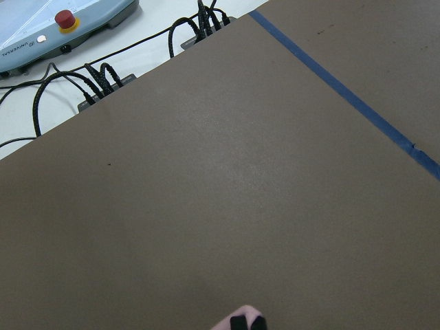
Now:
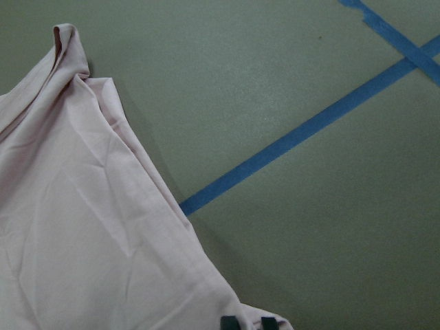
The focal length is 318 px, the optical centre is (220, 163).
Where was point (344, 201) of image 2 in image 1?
out of view
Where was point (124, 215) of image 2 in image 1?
out of view
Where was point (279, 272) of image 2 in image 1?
out of view
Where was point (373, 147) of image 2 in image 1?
out of view
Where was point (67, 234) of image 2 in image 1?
out of view
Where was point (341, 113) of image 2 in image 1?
out of view
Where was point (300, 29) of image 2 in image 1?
out of view
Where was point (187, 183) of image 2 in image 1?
out of view
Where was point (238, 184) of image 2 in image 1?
out of view
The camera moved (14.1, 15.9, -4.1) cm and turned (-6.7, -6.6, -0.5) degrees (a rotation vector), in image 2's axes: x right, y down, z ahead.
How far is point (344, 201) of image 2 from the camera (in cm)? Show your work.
Match in image 1: out of view, so can't triangulate
Estimated depth ≈ 17.6 cm
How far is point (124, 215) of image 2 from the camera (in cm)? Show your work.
Match in image 1: out of view, so can't triangulate
Estimated depth ≈ 20.1 cm
